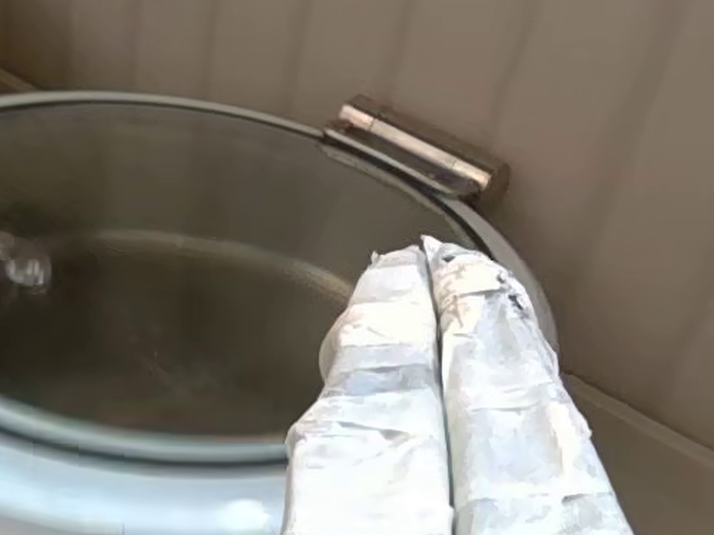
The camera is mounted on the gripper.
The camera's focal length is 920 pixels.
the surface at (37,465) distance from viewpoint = 28.4 cm
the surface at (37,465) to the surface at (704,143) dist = 36.1 cm
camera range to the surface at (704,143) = 47.5 cm
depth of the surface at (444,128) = 56.9 cm
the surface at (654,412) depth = 53.0 cm
